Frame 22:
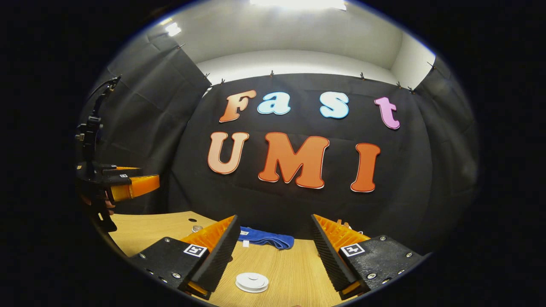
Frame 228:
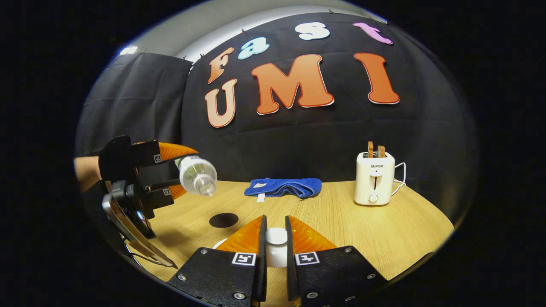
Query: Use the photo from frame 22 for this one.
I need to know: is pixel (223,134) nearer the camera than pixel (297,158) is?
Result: No.
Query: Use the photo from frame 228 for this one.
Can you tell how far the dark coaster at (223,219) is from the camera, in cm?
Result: Somewhere near 34.1cm.
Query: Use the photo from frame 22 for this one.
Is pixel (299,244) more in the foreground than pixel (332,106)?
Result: Yes.
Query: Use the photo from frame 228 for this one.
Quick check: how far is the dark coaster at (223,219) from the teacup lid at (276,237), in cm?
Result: My estimate is 30.9cm.
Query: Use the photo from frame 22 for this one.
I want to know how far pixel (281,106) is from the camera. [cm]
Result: Pixel (281,106) sits about 86.8cm away.
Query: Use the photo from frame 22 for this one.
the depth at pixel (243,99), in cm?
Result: Its depth is about 99.1cm.
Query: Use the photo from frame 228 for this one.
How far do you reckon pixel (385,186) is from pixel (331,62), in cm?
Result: I get 55.8cm.
